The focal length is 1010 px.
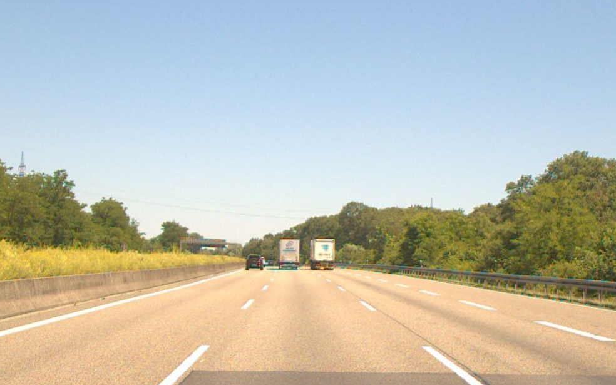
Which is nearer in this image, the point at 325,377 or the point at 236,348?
the point at 325,377

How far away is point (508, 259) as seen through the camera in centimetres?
6331

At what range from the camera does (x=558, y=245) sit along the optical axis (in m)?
53.8

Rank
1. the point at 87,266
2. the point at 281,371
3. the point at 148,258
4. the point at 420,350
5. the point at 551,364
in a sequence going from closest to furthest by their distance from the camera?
the point at 281,371, the point at 551,364, the point at 420,350, the point at 87,266, the point at 148,258

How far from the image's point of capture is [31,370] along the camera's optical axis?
13178 mm

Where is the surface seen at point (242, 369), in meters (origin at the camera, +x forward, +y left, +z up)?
(13.61, 0.89, -2.27)

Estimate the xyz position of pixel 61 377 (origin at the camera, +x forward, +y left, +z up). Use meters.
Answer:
(12.33, 3.02, -2.16)

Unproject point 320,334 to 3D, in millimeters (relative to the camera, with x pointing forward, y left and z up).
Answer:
(19432, -239, -2613)

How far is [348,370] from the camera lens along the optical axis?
13352 mm

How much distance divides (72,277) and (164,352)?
16319 millimetres

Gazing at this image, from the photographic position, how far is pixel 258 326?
21.5 meters

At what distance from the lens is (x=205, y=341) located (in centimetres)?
1771

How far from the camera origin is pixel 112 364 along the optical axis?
13881 mm

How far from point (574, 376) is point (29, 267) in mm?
19052

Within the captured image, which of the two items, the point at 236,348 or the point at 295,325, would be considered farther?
the point at 295,325

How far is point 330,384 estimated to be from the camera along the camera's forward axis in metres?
12.0

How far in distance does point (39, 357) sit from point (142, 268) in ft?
105

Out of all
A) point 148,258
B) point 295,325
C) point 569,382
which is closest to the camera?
point 569,382

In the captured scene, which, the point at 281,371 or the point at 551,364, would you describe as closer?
the point at 281,371

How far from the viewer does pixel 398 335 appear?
64.1ft

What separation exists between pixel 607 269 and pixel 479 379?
31107 millimetres

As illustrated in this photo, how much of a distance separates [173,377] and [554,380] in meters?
4.77

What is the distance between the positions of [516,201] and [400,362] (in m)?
42.6
